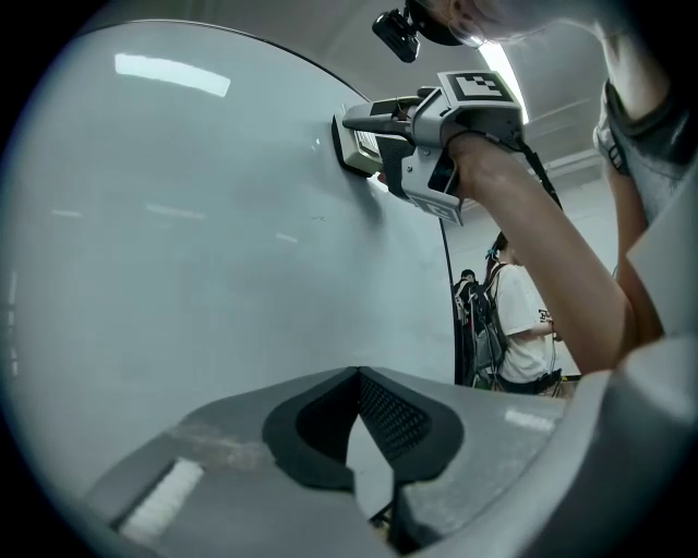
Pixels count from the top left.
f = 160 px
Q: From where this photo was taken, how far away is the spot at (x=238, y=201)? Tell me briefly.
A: The depth at the spot at (x=238, y=201) is 10.4 cm.
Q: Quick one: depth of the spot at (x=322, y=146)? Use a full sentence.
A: The camera sees the spot at (x=322, y=146) at a depth of 17.0 cm.
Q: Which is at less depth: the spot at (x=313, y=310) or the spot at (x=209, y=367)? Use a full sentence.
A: Of the spot at (x=313, y=310) and the spot at (x=209, y=367), the camera is closer to the spot at (x=209, y=367).
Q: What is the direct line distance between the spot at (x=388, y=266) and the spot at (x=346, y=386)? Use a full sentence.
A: The spot at (x=346, y=386) lies at a distance from the spot at (x=388, y=266) of about 16.5 cm.
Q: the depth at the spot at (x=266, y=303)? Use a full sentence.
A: The estimated depth of the spot at (x=266, y=303) from the camera is 11.1 cm.
